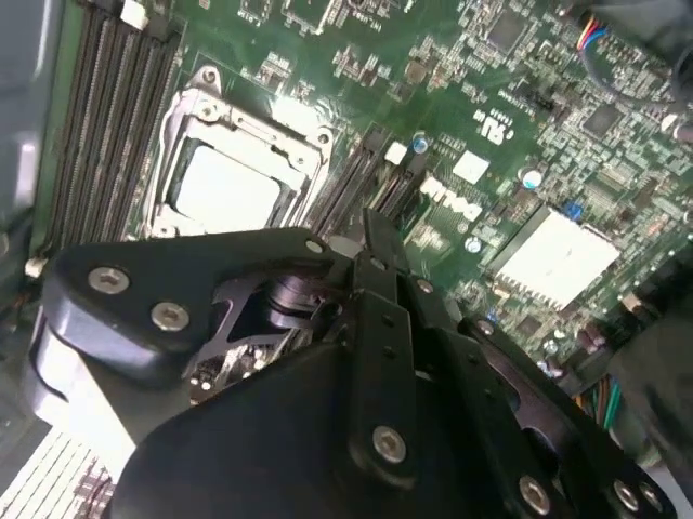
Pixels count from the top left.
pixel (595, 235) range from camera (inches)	8.1
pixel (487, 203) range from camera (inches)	8.3
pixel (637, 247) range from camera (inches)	8.5
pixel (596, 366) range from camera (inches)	9.4
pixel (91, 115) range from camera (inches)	7.7
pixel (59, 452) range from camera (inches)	9.3
